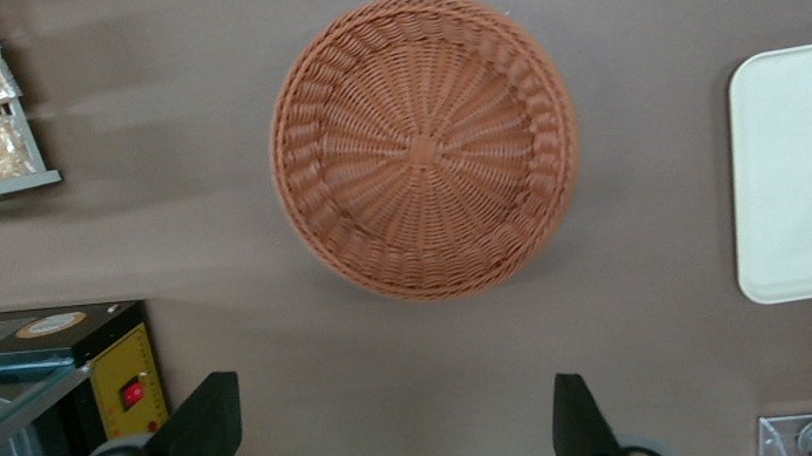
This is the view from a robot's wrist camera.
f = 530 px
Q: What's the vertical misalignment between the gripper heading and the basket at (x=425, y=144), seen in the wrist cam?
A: up by 5.4 centimeters
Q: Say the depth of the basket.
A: approx. 55.0 centimeters
